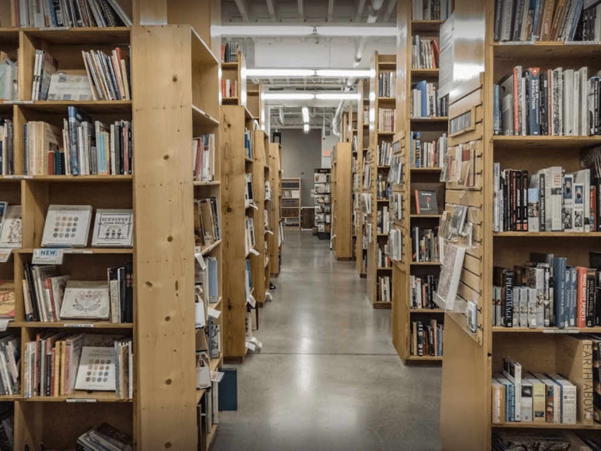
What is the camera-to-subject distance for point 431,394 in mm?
4120

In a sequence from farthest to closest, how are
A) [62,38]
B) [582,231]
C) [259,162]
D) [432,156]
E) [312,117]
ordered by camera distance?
[312,117]
[259,162]
[432,156]
[62,38]
[582,231]

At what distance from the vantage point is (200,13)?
367 centimetres

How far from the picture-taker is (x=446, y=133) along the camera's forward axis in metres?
4.98

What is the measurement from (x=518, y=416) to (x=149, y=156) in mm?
2312

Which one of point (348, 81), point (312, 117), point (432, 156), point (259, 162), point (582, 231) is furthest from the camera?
point (312, 117)

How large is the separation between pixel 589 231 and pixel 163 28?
2377 mm

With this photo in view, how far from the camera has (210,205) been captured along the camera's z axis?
336 cm

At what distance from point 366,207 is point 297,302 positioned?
173 cm

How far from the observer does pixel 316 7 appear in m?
9.02

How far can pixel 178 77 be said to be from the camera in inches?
106

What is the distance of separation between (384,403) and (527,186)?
7.13ft

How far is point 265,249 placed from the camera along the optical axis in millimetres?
7261

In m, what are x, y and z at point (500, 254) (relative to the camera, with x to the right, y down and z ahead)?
(1.10, 0.16, 2.81)

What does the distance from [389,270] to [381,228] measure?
634 mm

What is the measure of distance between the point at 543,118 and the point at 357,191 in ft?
24.7

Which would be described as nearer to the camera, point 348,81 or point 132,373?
point 132,373

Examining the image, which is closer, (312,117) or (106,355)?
(106,355)

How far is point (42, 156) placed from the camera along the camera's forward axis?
9.21ft

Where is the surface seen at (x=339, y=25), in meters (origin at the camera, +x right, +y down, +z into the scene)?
(0.55, -2.78, 7.13)

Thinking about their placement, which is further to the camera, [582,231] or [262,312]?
[262,312]

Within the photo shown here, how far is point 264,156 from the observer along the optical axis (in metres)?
6.73

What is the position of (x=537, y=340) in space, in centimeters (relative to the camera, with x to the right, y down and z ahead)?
(132, 64, 282)
